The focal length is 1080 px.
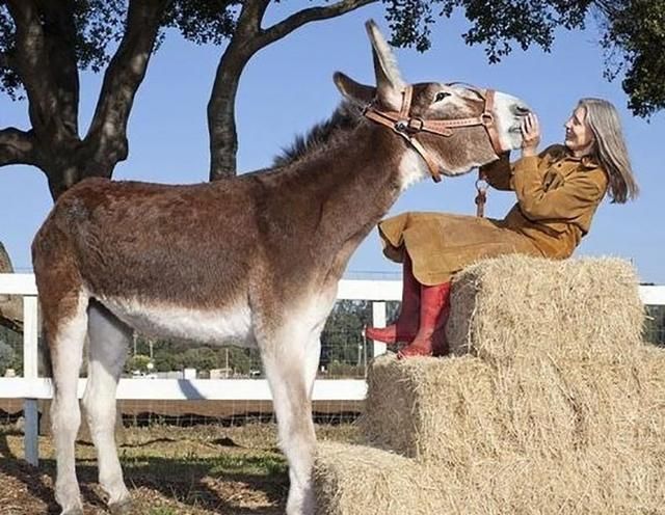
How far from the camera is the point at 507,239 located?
557cm

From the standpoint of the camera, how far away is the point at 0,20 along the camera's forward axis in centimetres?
1320

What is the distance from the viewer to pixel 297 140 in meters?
5.86

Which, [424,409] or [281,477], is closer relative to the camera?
[424,409]

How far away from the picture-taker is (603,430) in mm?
4996

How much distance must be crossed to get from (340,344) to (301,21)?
136 inches

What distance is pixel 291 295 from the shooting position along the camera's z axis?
209 inches

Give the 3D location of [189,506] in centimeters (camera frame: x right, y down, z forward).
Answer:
(-85, 148, 643)

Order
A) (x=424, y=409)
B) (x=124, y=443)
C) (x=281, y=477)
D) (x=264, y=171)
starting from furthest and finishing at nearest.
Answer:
(x=124, y=443)
(x=281, y=477)
(x=264, y=171)
(x=424, y=409)

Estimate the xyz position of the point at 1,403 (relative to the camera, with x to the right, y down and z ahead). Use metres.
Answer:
(-3.95, 1.74, 12.92)

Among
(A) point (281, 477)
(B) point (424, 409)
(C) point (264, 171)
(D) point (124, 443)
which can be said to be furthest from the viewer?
(D) point (124, 443)

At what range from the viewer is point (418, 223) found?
5.60 metres

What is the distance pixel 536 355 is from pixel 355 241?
3.79 feet

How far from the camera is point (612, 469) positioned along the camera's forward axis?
5016mm

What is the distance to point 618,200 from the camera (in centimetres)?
561

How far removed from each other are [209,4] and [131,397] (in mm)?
5755

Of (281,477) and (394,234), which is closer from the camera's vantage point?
(394,234)

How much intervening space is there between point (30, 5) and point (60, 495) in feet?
22.6

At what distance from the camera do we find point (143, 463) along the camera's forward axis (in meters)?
8.81

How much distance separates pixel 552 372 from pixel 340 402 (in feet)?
22.4

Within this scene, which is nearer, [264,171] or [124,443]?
[264,171]

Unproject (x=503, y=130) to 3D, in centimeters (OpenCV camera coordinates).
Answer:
(86, -64, 545)

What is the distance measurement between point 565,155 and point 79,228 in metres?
2.68
